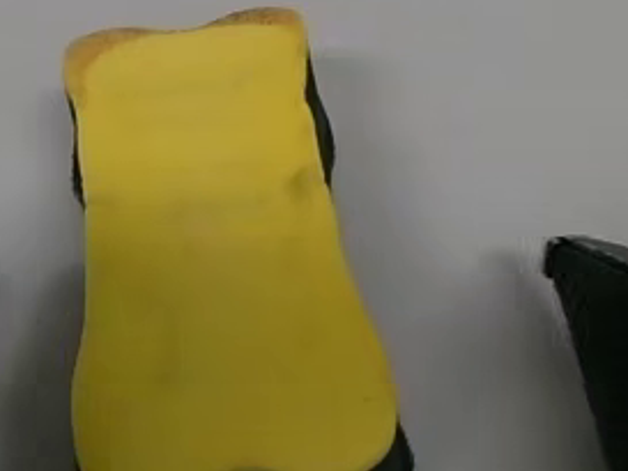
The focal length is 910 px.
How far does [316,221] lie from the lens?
0.100 meters

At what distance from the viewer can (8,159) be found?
0.124 meters

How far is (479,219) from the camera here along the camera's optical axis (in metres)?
0.120

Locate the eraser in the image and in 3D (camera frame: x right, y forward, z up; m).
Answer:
(221, 281), at (-0.010, 0.095, -0.005)

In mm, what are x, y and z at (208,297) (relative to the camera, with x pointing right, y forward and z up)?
(-11, 94, -6)

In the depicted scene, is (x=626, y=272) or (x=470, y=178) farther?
(x=470, y=178)

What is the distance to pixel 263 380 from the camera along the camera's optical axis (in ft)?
0.296

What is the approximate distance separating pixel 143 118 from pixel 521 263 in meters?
0.049

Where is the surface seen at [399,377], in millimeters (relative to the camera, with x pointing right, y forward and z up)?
(9, 108, -16)

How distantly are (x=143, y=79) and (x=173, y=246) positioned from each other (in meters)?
0.025

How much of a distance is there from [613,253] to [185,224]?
4.3 centimetres

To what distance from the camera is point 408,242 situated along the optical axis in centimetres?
11.9

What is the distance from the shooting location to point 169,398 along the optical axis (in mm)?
89

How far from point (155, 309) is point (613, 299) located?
44 mm

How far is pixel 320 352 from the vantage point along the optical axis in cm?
9.2

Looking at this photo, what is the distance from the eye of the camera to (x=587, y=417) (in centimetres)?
10.4
